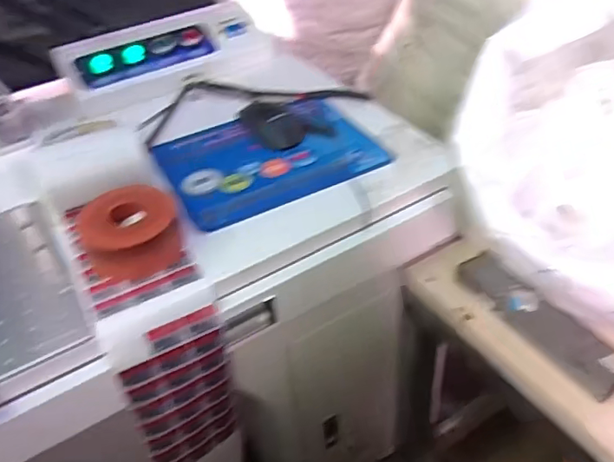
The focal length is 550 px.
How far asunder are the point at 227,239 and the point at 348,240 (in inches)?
5.05

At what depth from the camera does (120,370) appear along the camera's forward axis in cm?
49.9

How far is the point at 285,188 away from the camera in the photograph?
0.64 metres

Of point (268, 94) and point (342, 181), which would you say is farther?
point (268, 94)

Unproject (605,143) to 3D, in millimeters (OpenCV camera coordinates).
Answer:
(309, -90, 570)

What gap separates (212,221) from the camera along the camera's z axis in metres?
0.60

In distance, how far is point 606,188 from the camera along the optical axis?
547mm

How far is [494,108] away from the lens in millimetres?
526

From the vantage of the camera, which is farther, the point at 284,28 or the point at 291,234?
the point at 284,28

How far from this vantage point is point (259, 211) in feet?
2.01

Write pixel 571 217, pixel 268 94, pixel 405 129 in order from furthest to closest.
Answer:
pixel 268 94
pixel 405 129
pixel 571 217

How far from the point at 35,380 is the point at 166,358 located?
0.364 ft

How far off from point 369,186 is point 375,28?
2.523 feet

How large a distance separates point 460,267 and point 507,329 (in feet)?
0.30

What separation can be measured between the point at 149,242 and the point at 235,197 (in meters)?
0.12

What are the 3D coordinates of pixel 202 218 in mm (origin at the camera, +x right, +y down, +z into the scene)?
(-115, -14, 603)

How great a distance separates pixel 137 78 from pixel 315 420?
0.57 m

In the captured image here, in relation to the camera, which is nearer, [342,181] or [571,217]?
[571,217]

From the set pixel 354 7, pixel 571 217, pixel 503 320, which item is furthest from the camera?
pixel 354 7

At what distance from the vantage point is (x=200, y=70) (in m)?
0.86

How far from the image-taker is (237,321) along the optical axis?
55.3cm

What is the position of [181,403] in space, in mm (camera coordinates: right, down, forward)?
(-128, 176, 564)

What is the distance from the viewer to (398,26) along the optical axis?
1.11 metres
